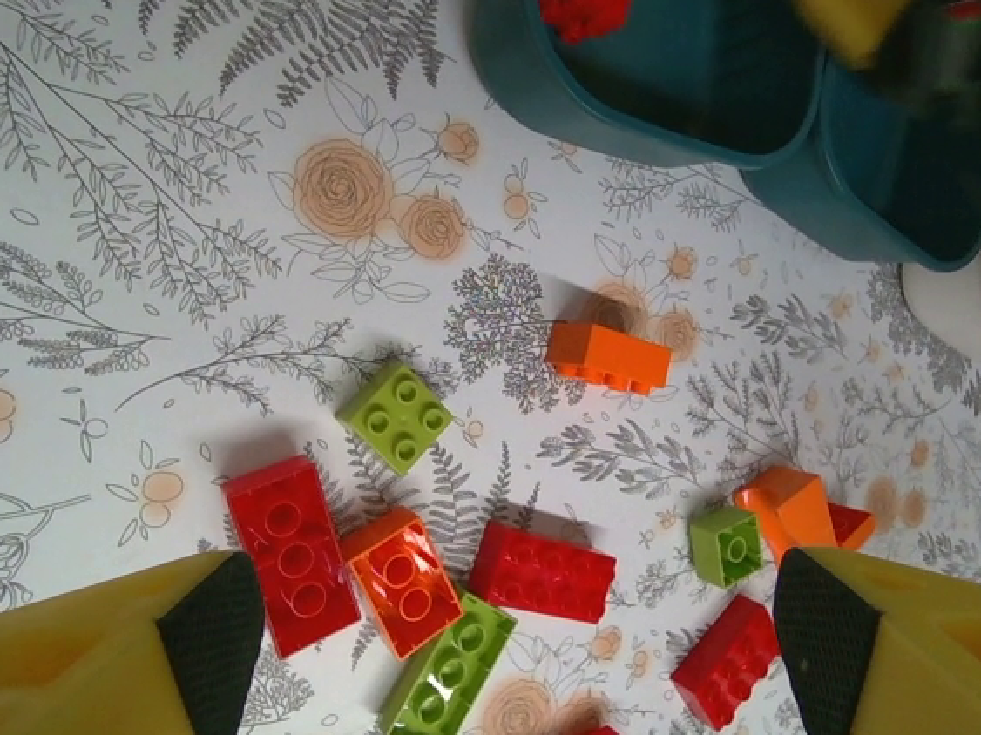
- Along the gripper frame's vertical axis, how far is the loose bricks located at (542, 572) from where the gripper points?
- 153 millimetres down
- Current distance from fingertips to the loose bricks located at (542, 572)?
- about 216 millimetres
